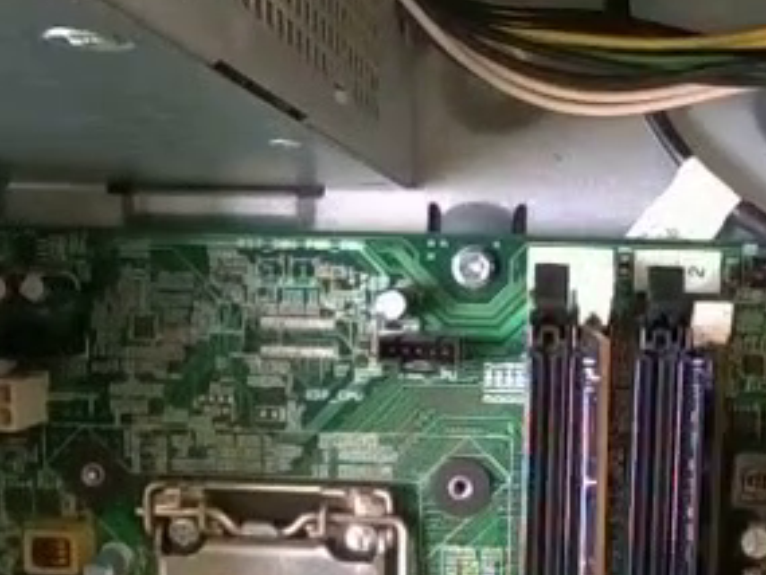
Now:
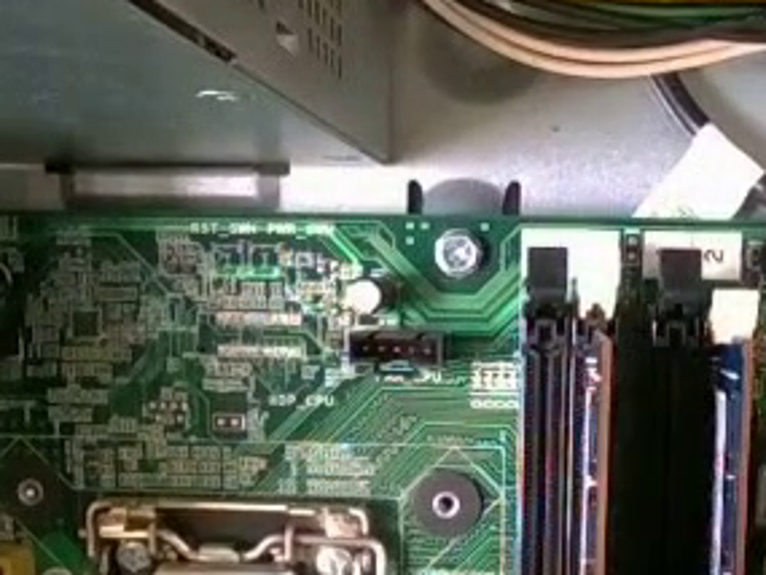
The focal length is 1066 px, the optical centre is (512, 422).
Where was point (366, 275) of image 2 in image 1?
[392, 286]
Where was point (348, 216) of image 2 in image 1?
[376, 234]
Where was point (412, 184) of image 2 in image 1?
[432, 206]
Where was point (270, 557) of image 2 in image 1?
[305, 533]
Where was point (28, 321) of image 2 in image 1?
[93, 323]
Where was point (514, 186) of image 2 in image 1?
[522, 209]
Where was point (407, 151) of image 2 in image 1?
[427, 177]
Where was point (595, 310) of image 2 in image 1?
[592, 318]
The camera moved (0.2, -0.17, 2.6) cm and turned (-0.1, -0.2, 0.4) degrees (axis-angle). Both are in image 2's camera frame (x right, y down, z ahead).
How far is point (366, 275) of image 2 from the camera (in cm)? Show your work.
In image 1: (392, 286)
Lens distortion: small
Without the rotation = (392, 286) rotated by (0.1, 0.2, -0.4) degrees = (395, 285)
Parallax in x = 395 - 366 = 29 px
Pixels from centre = 395 - 512 = -117 px
Depth = (focal length * move right - pixels from centre * move ahead) / parallax = (1066 * 0.2 - (-117) * 2.6) / 29 = (213.2 - (-304.2)) / 29 = 517.4 / 29 = 17.8 cm
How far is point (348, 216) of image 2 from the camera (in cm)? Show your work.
In image 1: (376, 234)
Lens distortion: small
Without the rotation = (376, 234) rotated by (0.1, 0.2, -0.4) degrees = (378, 233)
Parallax in x = 378 - 348 = 30 px
Pixels from centre = 378 - 512 = -134 px
Depth = (focal length * move right - pixels from centre * move ahead) / parallax = (1066 * 0.2 - (-134) * 2.6) / 30 = (213.2 - (-348.4)) / 30 = 561.6 / 30 = 18.7 cm
